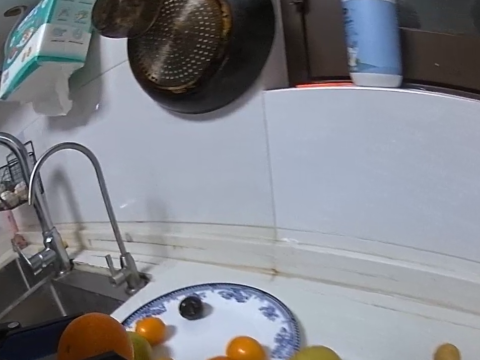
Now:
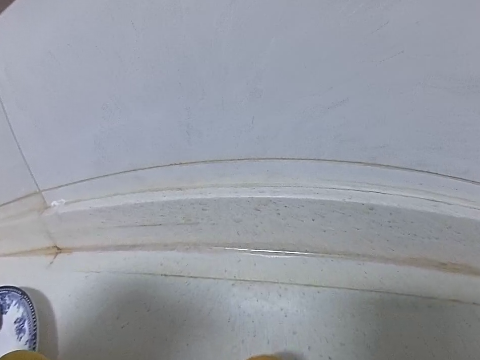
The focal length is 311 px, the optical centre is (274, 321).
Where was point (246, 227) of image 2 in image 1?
[423, 288]
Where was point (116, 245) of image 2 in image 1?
[332, 281]
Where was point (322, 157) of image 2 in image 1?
[467, 258]
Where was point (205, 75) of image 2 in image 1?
[424, 202]
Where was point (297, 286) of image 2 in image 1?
[448, 323]
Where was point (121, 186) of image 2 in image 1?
[349, 245]
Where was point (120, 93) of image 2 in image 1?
[372, 193]
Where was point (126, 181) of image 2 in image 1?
[355, 243]
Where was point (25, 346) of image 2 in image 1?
[281, 324]
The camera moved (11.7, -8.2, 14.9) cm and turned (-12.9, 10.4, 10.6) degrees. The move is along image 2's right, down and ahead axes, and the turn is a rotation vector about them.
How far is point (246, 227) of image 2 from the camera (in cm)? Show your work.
Match in image 1: (423, 288)
Lens distortion: too large to triangulate
Depth ~ 19.7 cm
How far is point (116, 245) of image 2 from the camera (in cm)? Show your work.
Match in image 1: (332, 281)
Lens distortion: too large to triangulate
Depth ~ 22.9 cm
